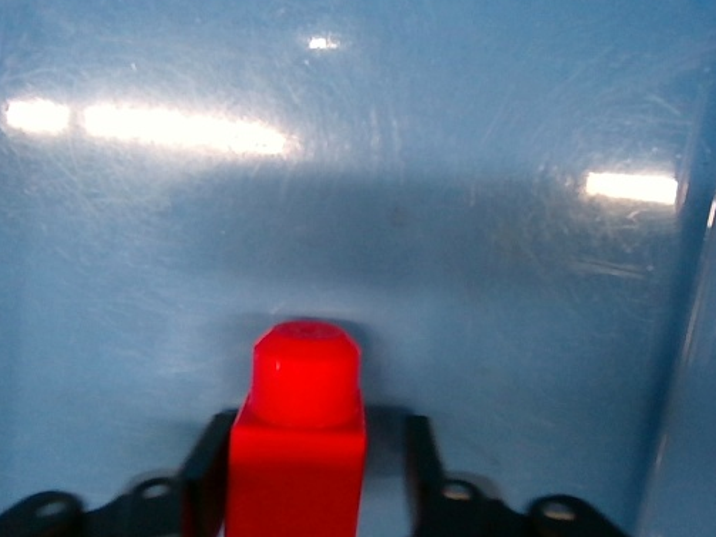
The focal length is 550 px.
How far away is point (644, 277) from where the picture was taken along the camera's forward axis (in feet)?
0.51

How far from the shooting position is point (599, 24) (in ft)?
0.47

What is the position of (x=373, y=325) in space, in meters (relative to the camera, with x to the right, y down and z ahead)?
(0.004, 0.016, 0.156)

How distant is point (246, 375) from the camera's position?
0.16 metres

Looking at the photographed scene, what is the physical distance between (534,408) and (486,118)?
0.08m

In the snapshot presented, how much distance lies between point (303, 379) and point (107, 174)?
7.6 cm

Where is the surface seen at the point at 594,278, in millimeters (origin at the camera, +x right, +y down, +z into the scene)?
(67, 3, 156)

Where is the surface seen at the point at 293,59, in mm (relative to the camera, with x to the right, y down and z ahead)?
(-17, -55, 143)

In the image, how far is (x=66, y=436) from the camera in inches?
6.18

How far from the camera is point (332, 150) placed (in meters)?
0.15

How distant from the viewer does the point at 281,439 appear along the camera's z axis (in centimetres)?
12.7

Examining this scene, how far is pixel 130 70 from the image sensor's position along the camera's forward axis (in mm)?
141

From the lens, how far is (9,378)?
0.15m

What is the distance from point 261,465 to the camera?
0.13 metres

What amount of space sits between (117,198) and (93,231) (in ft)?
0.04

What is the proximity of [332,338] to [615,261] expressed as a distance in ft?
0.27

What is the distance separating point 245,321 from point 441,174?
2.66 inches

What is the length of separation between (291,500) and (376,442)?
0.04 m

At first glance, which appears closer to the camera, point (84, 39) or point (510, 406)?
point (84, 39)
